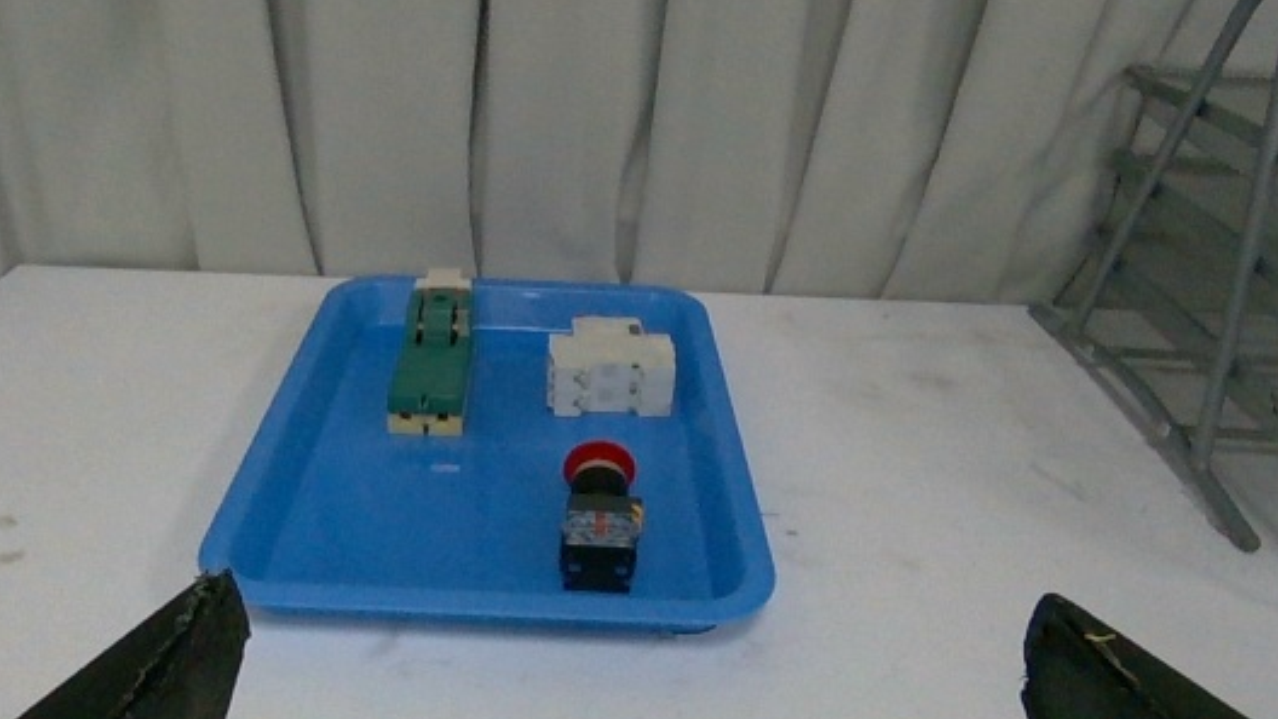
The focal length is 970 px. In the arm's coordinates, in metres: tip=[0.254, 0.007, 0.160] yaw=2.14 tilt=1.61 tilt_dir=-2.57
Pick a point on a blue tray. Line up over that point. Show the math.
Blue tray: at (342, 512)
Where the gripper would land: below the picture
Offset right in the picture ≈ -0.101 m
Offset up in the picture ≈ 0.343 m
Picture right, in the arm's axes = (cos(yaw), sin(yaw)) = (cos(2.14), sin(2.14)) = (-0.539, 0.842)
Picture up, in the arm's axes = (-sin(yaw), cos(yaw)) = (-0.842, -0.539)
Move = offset right * picture right + offset up * picture up = -0.101 * (-0.539, 0.842) + 0.343 * (-0.842, -0.539) = (-0.234, -0.270) m
Goal = tip + move = (0.254, 0.007) + (-0.234, -0.270) = (0.020, -0.263) m
Distance to move = sqrt((-0.234)^2 + (-0.270)^2) = 0.357 m
Already lined up (within 0.02 m)? 0.357 >= 0.02, so no
